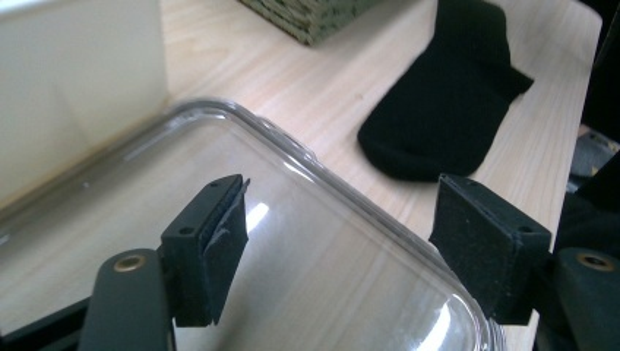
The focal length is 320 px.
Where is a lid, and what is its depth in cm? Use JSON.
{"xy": [342, 287], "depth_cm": 14.7}
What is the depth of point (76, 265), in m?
0.126
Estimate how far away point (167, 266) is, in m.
0.068
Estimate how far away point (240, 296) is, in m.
0.134
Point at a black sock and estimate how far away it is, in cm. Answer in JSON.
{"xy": [432, 125], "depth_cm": 21.1}
